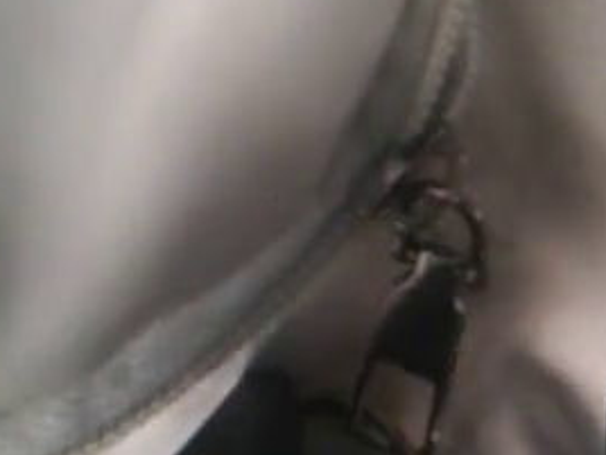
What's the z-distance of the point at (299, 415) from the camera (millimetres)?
117 mm.
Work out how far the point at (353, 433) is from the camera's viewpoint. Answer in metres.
0.119 m.
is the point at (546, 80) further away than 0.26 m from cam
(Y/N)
N.
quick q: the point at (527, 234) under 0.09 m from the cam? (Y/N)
N.
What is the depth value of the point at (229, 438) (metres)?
0.102 m.
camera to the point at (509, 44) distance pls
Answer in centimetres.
12.2 cm.
